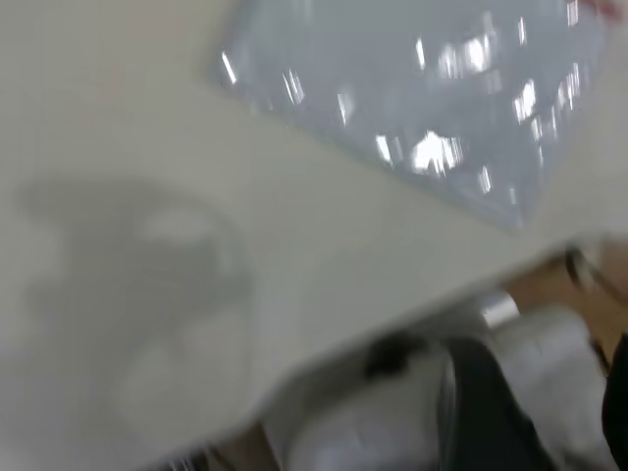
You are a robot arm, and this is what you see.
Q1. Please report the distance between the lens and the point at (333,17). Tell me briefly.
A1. 499 millimetres from the camera.

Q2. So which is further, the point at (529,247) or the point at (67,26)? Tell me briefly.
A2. I'd go with the point at (529,247).

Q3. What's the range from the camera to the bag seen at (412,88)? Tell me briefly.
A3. The camera is 526 millimetres from the bag seen at (412,88).

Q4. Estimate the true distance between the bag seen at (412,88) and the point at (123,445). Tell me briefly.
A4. approx 378 millimetres

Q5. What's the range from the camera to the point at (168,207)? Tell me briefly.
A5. The camera is 469 millimetres from the point at (168,207).

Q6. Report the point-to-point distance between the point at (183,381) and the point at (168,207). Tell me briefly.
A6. That's roughly 139 millimetres.

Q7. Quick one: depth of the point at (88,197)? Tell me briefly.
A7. Around 451 millimetres.

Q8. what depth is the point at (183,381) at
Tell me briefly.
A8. About 482 millimetres from the camera.

